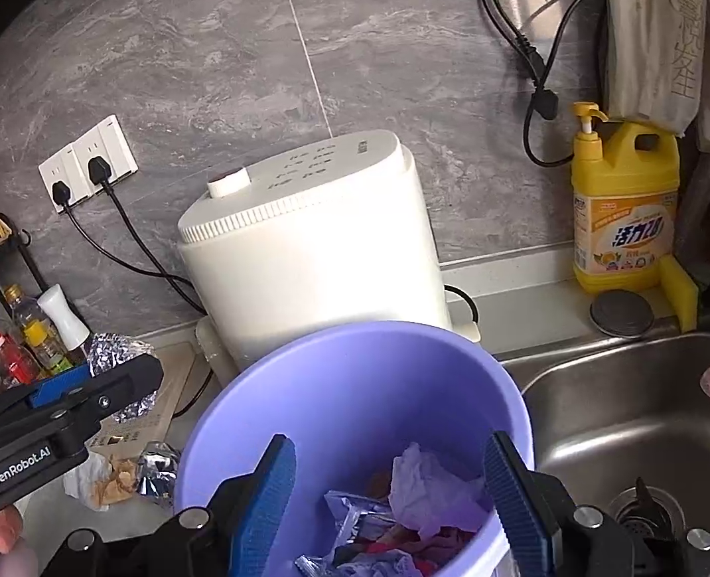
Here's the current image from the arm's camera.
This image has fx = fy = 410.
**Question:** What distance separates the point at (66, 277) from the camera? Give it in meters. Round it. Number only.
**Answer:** 0.56

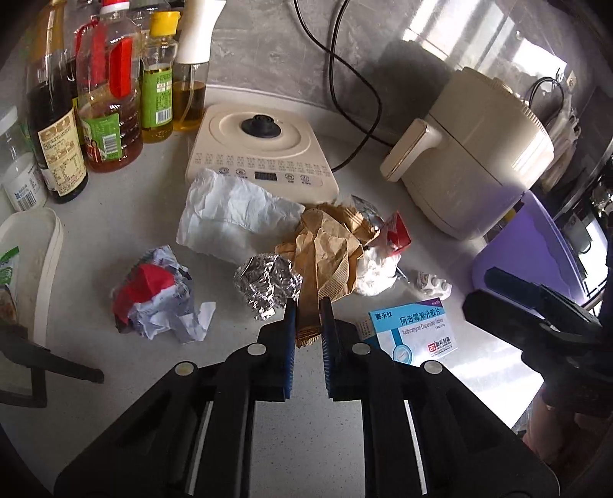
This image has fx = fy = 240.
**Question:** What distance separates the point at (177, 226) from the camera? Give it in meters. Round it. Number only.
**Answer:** 0.20

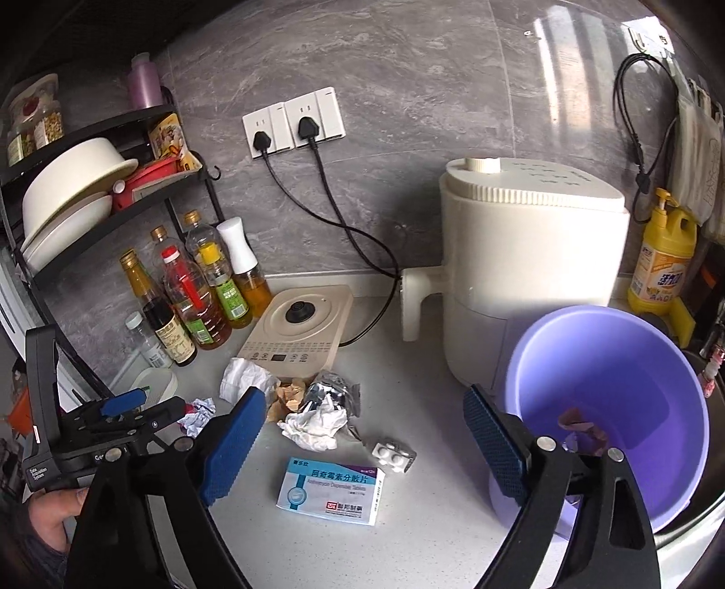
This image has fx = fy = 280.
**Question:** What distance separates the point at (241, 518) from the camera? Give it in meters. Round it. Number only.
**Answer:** 0.23

